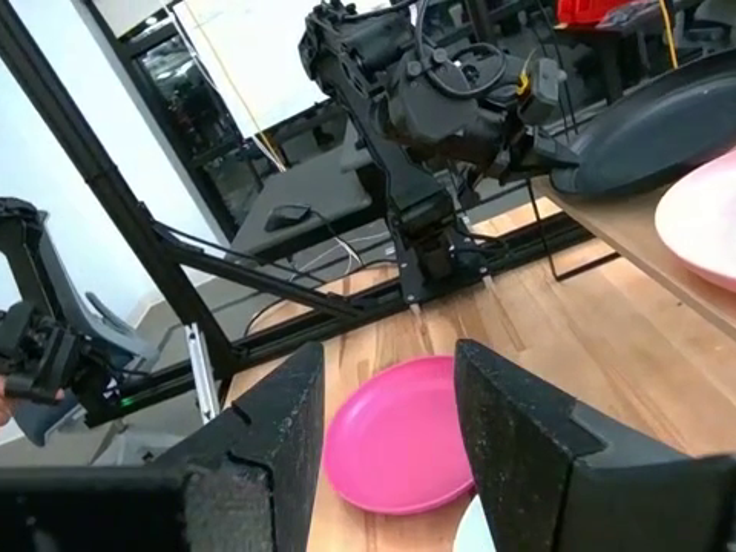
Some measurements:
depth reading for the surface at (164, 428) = 86.2 inches.
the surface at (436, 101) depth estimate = 16.5 inches.
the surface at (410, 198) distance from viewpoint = 25.7 inches.
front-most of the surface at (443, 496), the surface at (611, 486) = The surface at (611, 486).
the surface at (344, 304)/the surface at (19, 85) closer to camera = The surface at (19, 85).
